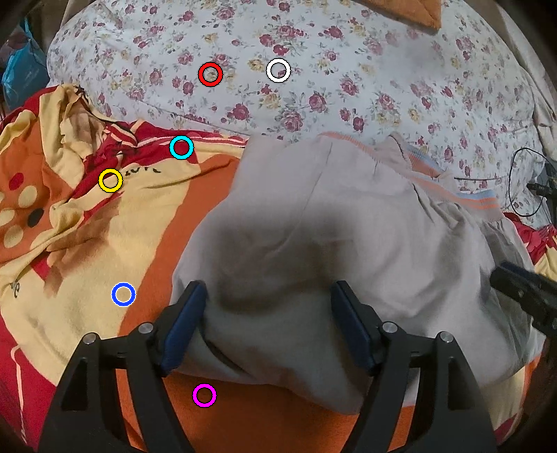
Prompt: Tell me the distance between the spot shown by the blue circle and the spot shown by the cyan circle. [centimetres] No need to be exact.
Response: 21 cm

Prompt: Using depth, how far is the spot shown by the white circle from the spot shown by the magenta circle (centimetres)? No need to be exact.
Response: 36 cm

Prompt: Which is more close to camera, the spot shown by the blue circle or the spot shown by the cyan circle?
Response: the spot shown by the blue circle

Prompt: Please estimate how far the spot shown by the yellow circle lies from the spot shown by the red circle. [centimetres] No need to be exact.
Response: 20 cm

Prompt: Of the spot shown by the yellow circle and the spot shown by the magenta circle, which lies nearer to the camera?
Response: the spot shown by the magenta circle

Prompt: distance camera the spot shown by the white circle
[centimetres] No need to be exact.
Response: 25 cm

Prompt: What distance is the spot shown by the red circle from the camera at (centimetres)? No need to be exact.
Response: 25 cm

